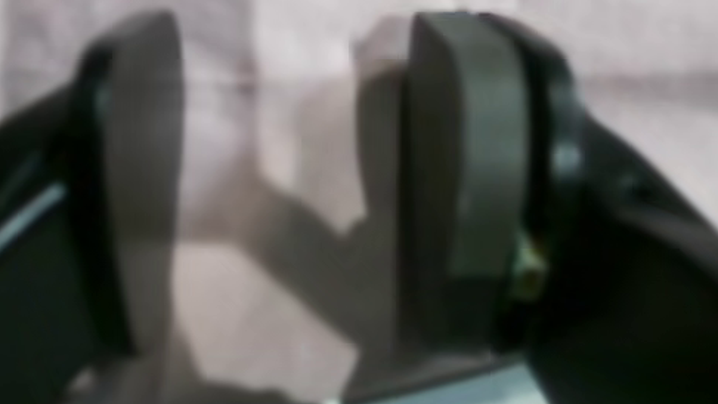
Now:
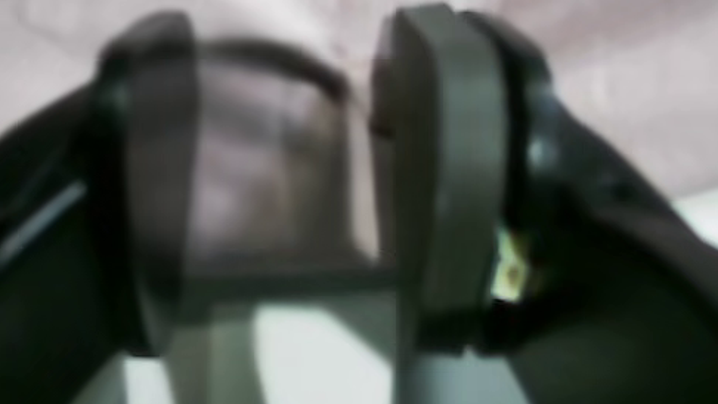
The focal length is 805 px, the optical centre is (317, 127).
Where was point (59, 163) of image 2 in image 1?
on the gripper
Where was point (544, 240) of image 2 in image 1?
on the gripper
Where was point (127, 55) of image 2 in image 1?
on the gripper
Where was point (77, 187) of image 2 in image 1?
on the gripper
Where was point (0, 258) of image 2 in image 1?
on the gripper
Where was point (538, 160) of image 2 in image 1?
on the gripper
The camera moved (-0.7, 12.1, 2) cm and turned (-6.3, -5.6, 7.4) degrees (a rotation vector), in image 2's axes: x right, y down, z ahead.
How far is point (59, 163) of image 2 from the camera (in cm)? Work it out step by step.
Match in image 1: it moves with the camera, so can't triangulate
Estimated depth ≈ 8.5 cm
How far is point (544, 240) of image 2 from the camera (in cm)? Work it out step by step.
Match in image 1: it moves with the camera, so can't triangulate
Estimated depth ≈ 8.6 cm
